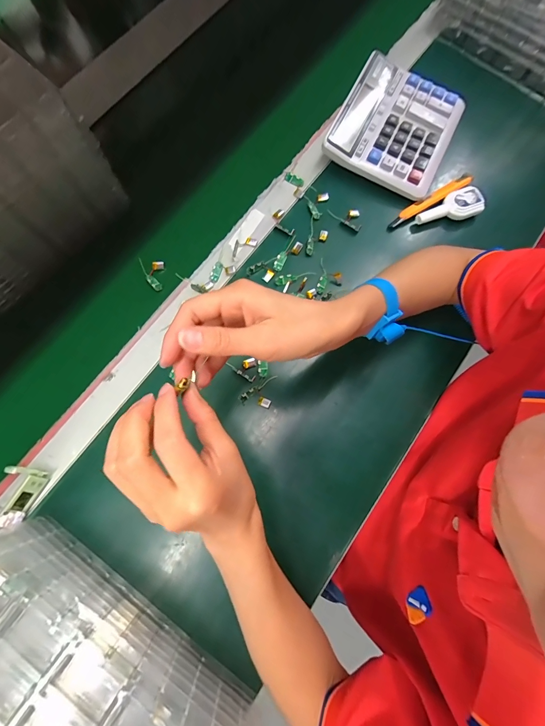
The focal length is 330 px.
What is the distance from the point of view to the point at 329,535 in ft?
1.20

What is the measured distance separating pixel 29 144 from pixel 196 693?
0.54m

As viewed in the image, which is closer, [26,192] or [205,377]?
[205,377]

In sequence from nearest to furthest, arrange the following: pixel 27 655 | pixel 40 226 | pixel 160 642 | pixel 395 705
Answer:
pixel 395 705 < pixel 27 655 < pixel 160 642 < pixel 40 226

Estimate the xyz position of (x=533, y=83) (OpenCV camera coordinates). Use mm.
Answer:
(390, -418, 497)

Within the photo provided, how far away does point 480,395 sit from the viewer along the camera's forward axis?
322mm

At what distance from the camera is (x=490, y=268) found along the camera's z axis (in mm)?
317

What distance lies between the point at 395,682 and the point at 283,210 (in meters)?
0.50

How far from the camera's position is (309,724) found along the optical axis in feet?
0.90

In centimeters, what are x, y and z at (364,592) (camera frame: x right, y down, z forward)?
(10.7, 26.7, 38.6)

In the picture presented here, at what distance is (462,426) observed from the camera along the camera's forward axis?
332mm

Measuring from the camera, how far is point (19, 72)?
32.9 centimetres

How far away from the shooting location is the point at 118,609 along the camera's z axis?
1.033 ft

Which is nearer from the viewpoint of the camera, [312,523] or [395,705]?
[395,705]

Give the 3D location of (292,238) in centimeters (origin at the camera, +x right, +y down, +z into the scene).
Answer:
(2.7, -16.8, 44.9)

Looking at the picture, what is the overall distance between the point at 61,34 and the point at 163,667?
151.7cm

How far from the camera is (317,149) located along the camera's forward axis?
1.545 feet

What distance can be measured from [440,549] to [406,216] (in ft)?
1.29

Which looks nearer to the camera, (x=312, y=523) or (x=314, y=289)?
(x=312, y=523)

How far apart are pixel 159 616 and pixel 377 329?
362 millimetres

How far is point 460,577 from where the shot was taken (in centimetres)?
22.1

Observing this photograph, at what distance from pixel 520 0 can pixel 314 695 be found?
825mm

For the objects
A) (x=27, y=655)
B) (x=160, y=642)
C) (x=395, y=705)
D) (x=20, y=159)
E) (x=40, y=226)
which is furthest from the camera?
(x=40, y=226)
